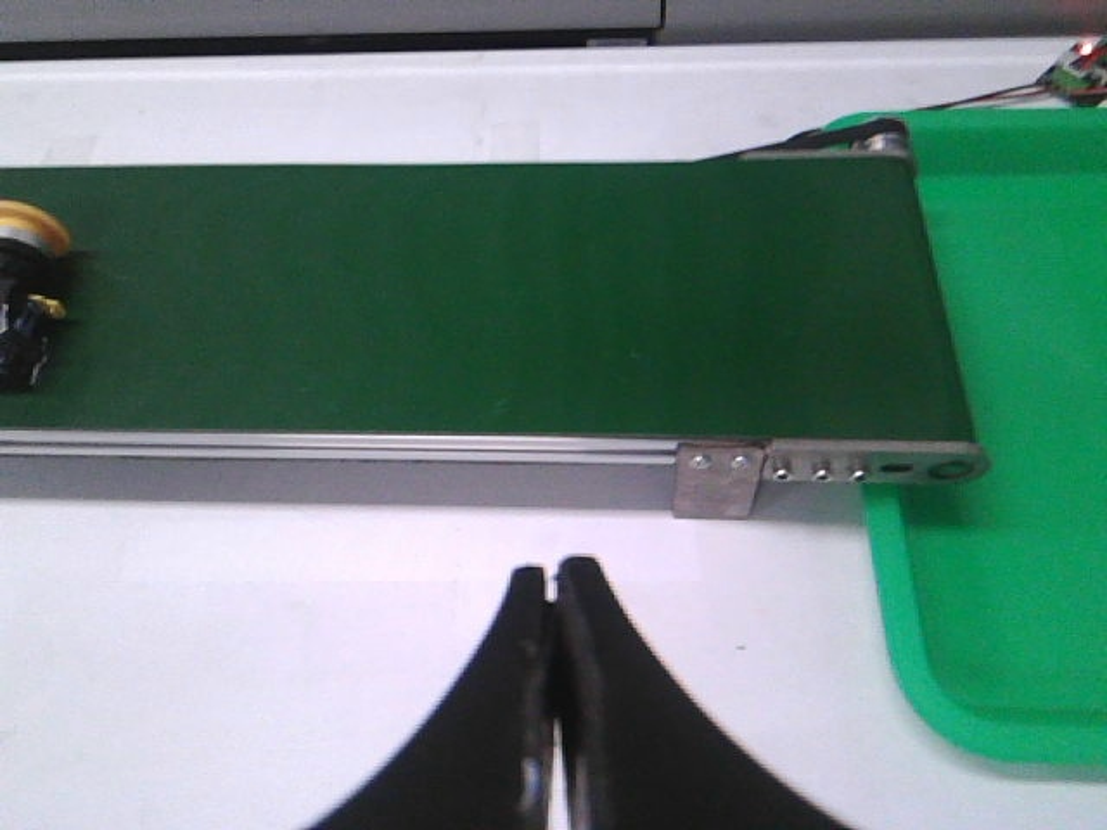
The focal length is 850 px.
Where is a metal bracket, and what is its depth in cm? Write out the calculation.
Pixel: (716, 474)
Endpoints: (675, 480), (758, 480)
Apparent size = 758 − 675 = 83 px
Real size ≈ 3.3 cm
Depth = focal length × real size / apparent size = 850 × 3.3 / 83 = 33.8 cm
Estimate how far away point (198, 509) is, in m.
0.395
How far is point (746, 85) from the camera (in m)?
0.513
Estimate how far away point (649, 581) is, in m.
0.364
